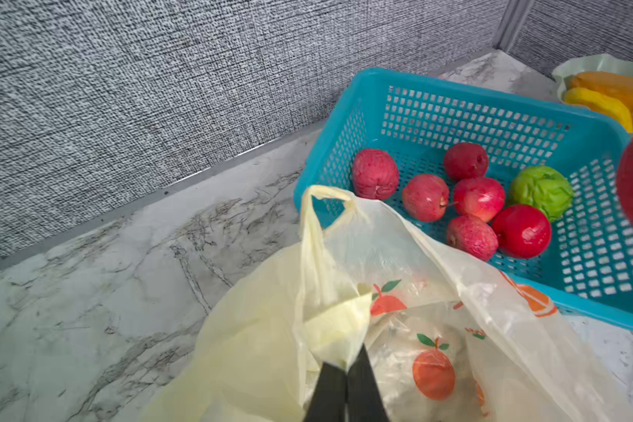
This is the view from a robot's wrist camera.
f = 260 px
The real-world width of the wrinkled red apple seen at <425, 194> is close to 6cm.
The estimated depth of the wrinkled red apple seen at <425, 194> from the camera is 33cm.
